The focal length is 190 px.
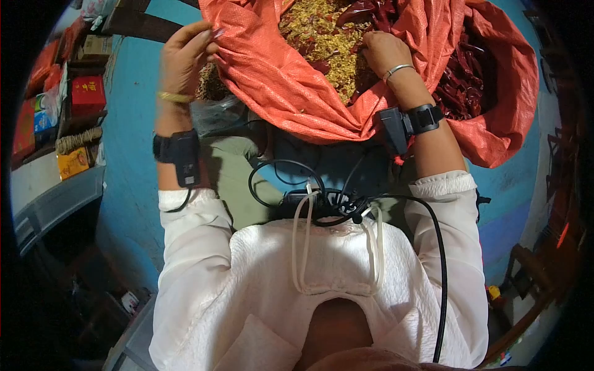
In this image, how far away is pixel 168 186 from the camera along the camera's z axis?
216 millimetres

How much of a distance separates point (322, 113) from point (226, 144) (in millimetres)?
216

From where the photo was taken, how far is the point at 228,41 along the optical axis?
20.4 cm

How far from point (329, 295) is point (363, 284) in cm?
3.8

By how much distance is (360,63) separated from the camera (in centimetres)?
28.6

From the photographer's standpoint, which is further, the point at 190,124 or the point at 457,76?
the point at 457,76

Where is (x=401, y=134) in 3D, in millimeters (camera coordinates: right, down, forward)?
(141, -65, 239)

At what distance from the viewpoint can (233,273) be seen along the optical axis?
0.170 meters

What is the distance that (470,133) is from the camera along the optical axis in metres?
0.243

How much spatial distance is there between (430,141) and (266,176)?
1.922ft

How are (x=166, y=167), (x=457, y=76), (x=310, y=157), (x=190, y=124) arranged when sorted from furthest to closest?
(x=310, y=157)
(x=457, y=76)
(x=190, y=124)
(x=166, y=167)

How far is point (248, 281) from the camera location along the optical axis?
18.2cm

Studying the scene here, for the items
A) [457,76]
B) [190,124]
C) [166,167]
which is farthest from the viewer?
[457,76]

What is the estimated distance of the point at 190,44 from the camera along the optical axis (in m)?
0.150

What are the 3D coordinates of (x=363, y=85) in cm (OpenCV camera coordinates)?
(11.5, -17.5, 30.8)

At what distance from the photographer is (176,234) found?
21.8 centimetres

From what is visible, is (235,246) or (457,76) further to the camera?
(457,76)

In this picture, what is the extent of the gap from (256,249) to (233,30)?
0.304 meters

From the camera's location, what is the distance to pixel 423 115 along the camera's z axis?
0.684 feet

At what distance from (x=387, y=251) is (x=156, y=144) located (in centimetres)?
33.6

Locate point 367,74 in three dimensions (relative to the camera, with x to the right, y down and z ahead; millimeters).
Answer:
(121, -194, 296)

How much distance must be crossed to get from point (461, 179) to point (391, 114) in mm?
137

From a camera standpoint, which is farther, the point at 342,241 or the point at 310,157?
the point at 310,157
